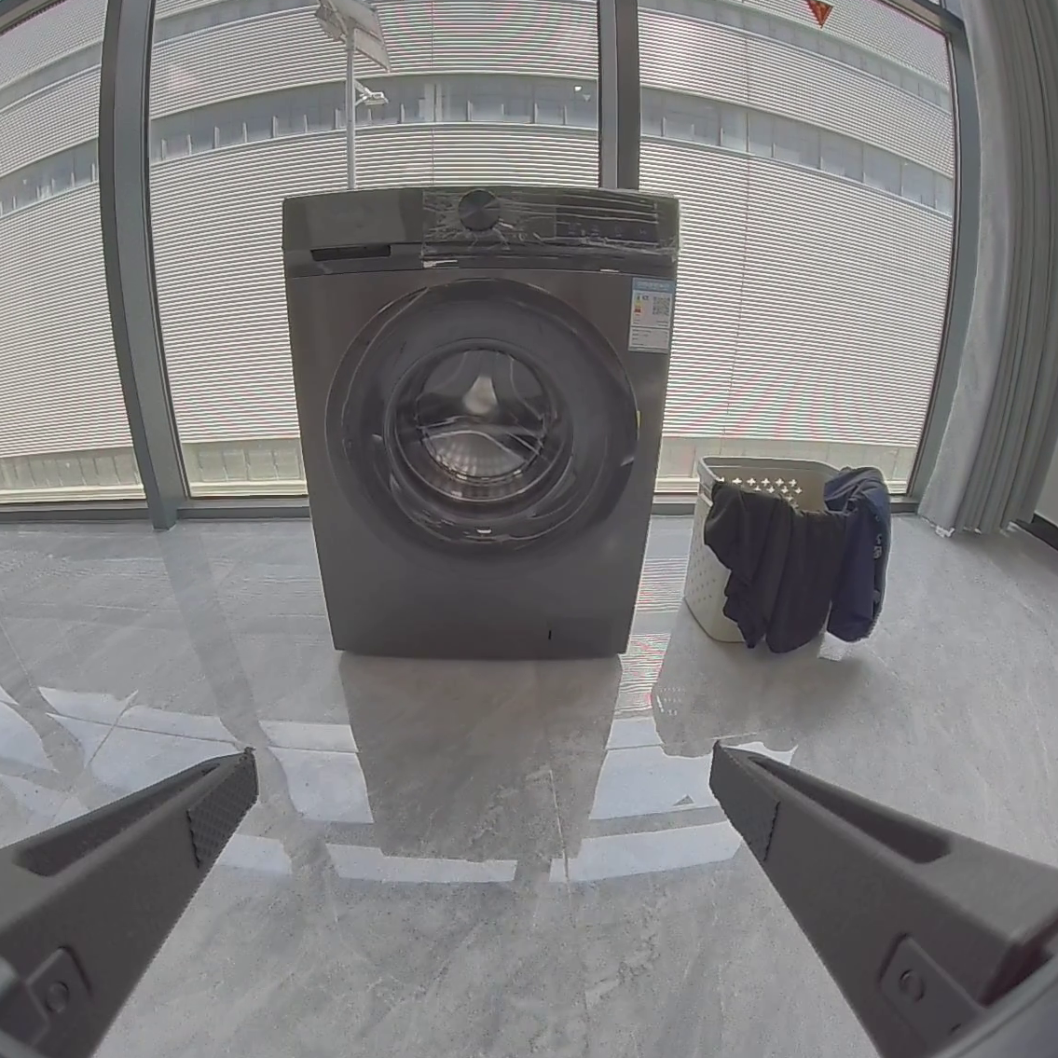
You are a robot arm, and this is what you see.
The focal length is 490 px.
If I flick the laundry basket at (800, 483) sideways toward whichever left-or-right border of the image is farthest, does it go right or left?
left
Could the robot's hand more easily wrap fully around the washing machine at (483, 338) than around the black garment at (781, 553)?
no
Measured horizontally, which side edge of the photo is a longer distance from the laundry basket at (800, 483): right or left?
left
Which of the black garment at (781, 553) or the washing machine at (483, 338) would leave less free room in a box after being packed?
the washing machine
